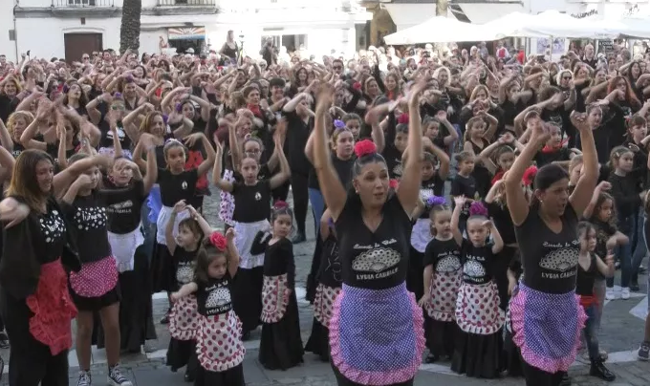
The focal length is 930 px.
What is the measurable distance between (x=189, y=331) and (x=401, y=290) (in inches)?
97.7

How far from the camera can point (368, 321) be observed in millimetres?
4777

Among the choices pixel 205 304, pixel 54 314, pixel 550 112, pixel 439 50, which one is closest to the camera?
pixel 54 314

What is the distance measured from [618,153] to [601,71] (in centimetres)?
647

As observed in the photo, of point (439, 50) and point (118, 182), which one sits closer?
point (118, 182)

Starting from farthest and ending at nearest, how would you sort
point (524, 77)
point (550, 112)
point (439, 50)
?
point (439, 50)
point (524, 77)
point (550, 112)

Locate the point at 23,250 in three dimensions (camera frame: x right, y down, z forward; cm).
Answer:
(-170, 33, 525)

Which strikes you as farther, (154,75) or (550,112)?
(154,75)

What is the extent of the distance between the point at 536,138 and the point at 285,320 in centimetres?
289

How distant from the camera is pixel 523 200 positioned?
527 cm

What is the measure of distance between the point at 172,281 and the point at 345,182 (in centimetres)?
166

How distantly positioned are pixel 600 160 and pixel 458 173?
464 centimetres

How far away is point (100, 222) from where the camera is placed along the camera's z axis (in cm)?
648

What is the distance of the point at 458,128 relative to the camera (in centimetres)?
1357

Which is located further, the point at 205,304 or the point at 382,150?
the point at 382,150

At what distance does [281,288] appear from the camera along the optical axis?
7.25 m

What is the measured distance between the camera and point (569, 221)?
17.5 ft

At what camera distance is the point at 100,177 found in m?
6.88

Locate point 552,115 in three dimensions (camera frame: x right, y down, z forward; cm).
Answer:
(297, -102, 1224)

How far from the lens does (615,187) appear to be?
9.07 metres

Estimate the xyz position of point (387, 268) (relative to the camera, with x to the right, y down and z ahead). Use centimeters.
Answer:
(32, 38, 475)

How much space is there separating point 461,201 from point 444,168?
1625mm

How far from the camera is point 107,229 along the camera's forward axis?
6841 millimetres
